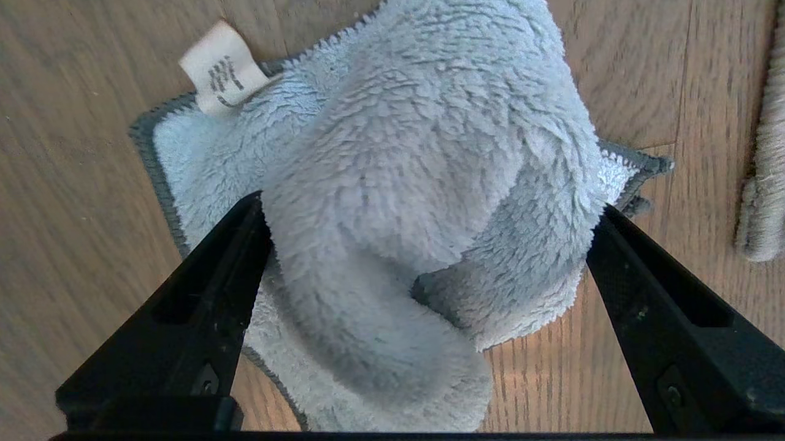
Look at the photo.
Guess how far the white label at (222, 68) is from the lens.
Its depth is about 11.3 cm.
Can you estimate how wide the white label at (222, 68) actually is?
roughly 2.0 cm
